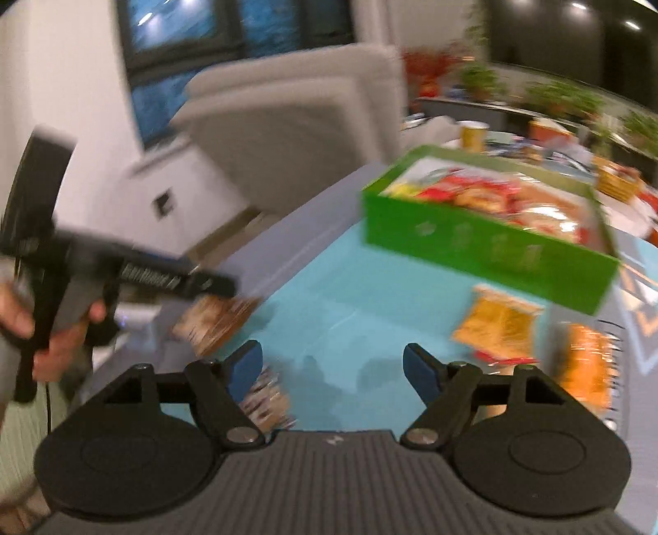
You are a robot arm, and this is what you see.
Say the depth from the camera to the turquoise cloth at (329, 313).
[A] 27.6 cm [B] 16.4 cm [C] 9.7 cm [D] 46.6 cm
A
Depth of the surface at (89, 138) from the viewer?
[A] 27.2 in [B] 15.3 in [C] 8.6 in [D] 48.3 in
A
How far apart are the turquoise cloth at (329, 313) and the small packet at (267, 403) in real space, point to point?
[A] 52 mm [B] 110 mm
B
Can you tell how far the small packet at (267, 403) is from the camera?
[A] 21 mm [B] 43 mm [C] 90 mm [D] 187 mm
D
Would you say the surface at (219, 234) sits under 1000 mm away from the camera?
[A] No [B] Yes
A
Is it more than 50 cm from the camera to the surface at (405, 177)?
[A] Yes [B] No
B
